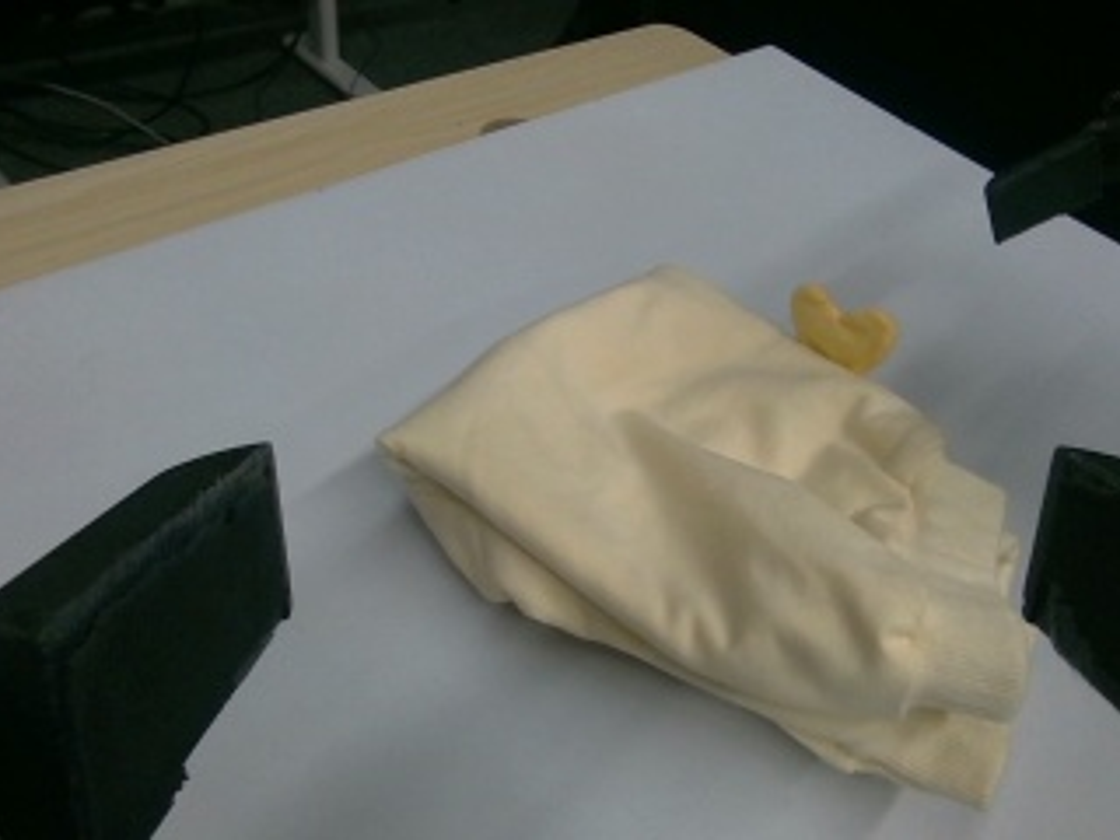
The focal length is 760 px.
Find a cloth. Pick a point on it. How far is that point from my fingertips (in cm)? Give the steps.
Where the fingertips would meet: at (653, 470), depth: about 11.4 cm
Cloth: at (684, 488), depth: about 24.5 cm
Ahead = object depth - fingertip depth = 24.5 - 11.4 = 13.1 cm
Right of the fingertips: about 2.1 cm
Down from the fingertips: about 1.4 cm
Total distance = sqrt(ahead^2 + right^2 + down^2) = sqrt(13.1^2 + 2.1^2 + 1.4^2) = 13.3 cm
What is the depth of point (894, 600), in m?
0.20
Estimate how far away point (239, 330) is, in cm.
30.8
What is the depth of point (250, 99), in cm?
159.6
